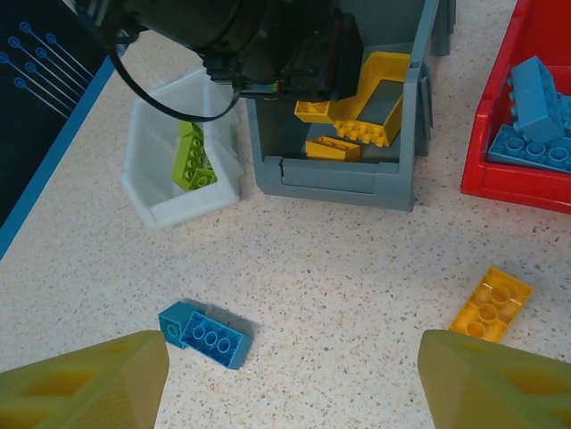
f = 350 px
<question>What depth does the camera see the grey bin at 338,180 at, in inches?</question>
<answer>~12.4 inches</answer>
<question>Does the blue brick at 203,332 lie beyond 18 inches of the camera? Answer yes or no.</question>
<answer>no</answer>
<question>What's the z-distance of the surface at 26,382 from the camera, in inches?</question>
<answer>~2.5 inches</answer>
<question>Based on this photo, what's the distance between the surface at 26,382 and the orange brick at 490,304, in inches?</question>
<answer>~10.9 inches</answer>
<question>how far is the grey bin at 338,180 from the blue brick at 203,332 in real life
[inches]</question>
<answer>~7.5 inches</answer>
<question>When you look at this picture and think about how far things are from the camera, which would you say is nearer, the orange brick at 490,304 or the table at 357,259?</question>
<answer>the orange brick</answer>
